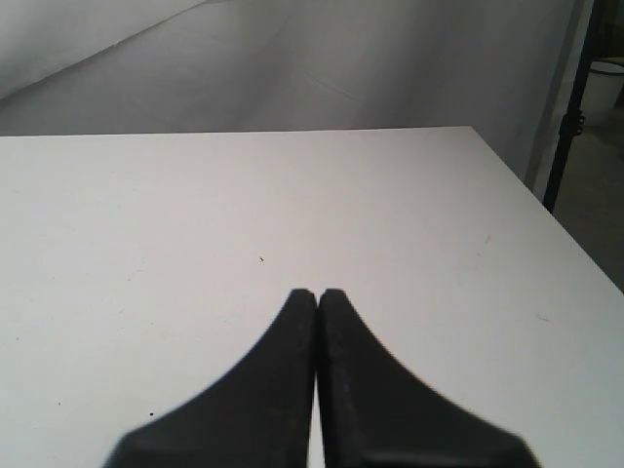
(1) Judge whether point (355, 205) lies more than 30 cm away from the camera. Write 1 for yes and 0 for no.
Solution: 1
(2) Which sits closer to the camera, point (311, 322) or point (480, 277), in this frame?
Solution: Point (311, 322).
(3) How far from the camera would you say point (340, 210) is? Round it.
Solution: 49 cm.
